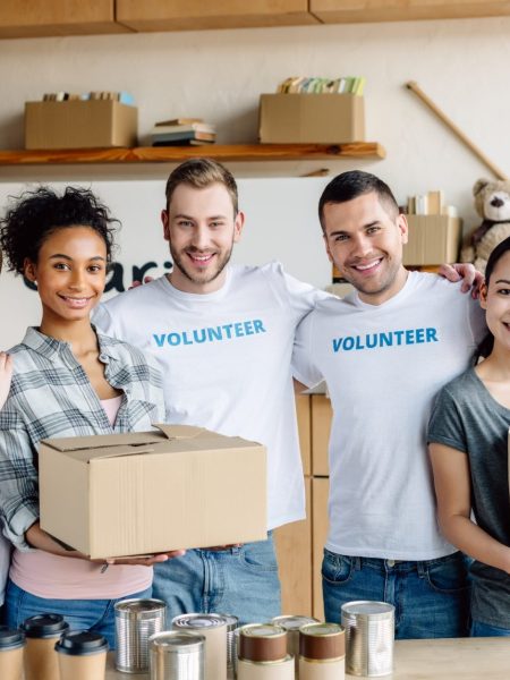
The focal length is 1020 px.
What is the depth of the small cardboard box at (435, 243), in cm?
384.0
